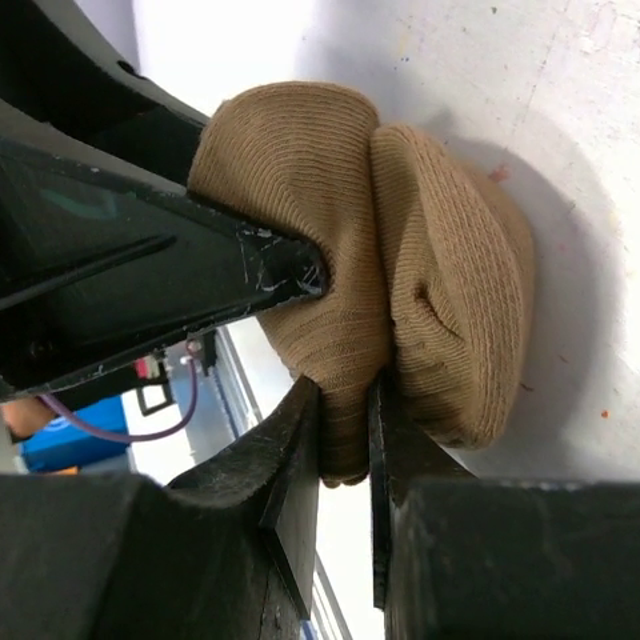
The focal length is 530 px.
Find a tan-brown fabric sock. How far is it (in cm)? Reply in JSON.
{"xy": [338, 187], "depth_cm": 11.7}
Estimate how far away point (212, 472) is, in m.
0.077
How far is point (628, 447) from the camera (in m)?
0.090
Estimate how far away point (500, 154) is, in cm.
10.3
